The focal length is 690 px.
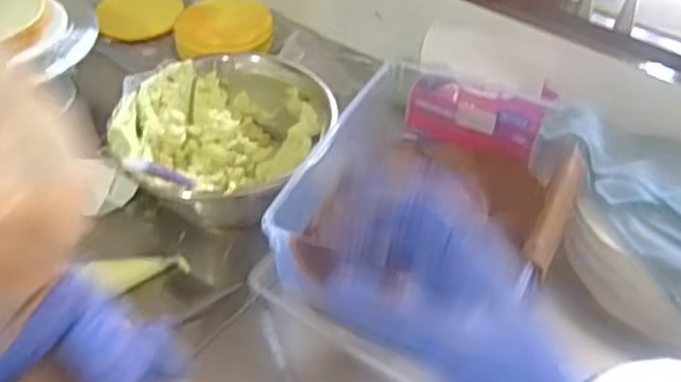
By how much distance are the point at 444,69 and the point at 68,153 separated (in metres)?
0.829

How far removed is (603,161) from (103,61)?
81.3 cm

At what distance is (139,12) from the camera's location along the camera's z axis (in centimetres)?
125.4

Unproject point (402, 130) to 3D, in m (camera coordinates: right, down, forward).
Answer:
(0.092, -0.090, 1.024)

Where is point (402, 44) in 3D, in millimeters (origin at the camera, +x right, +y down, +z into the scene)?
(114, -271, 1274)

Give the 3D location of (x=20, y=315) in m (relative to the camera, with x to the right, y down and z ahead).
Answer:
(-0.096, 0.037, 0.207)

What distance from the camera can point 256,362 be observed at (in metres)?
0.764

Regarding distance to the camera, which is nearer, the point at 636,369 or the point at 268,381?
the point at 636,369

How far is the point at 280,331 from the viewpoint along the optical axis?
32.12 inches

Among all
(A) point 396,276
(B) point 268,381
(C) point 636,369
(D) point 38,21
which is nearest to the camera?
(A) point 396,276

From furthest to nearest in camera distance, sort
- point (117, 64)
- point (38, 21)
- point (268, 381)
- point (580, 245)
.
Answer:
point (117, 64)
point (38, 21)
point (580, 245)
point (268, 381)

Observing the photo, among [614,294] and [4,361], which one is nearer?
[4,361]

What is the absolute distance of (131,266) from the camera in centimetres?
82.4

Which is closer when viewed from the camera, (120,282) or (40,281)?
(40,281)

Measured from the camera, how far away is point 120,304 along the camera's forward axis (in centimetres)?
85.0

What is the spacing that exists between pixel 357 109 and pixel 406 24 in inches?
16.24

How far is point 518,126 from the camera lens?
953 mm

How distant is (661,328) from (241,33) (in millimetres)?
768

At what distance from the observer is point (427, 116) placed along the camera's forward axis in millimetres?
1012

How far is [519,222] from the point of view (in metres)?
0.927

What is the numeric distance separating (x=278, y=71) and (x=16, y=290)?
2.503 feet

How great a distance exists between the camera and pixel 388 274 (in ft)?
1.077

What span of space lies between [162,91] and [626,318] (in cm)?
68.1
